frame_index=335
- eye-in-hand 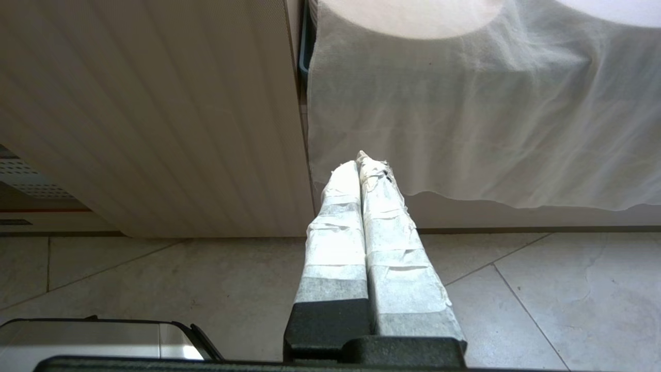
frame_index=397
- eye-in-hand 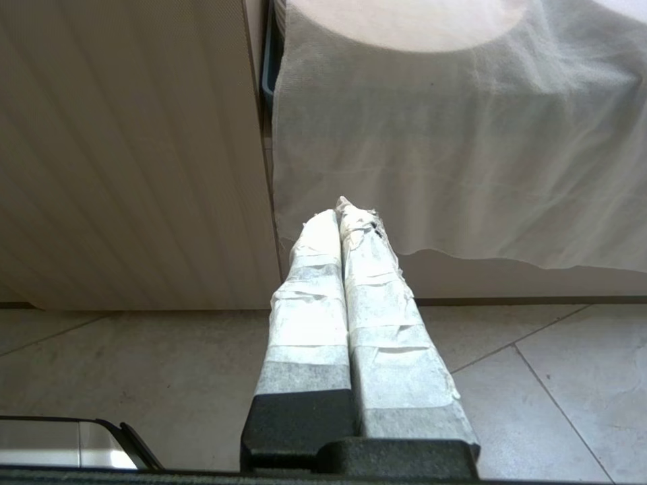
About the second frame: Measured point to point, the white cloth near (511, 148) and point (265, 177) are 23.4 cm apart.
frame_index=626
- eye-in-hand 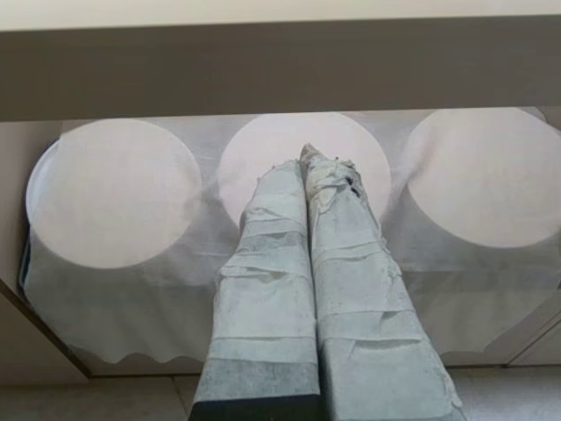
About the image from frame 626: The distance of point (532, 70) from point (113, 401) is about 97.4 cm.
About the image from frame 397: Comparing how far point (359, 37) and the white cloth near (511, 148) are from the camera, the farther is the white cloth near (511, 148).
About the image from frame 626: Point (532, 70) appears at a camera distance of 40.7 cm.
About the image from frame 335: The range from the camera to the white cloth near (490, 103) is 38.4 cm.
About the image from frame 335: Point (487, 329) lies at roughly 62.5 cm from the camera.
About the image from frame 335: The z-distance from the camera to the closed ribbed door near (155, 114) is 38.9 cm.
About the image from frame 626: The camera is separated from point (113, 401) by 108.6 cm.
